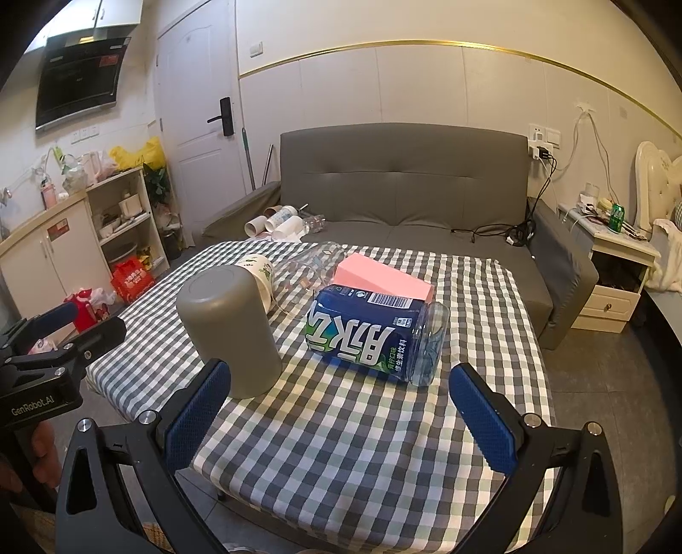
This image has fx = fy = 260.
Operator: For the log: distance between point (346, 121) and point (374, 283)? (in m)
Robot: 1.134 meters.
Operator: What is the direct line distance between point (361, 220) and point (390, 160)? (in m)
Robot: 0.302 meters.
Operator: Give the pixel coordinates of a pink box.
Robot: (383, 279)
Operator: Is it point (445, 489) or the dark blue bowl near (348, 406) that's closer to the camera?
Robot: Not in view.
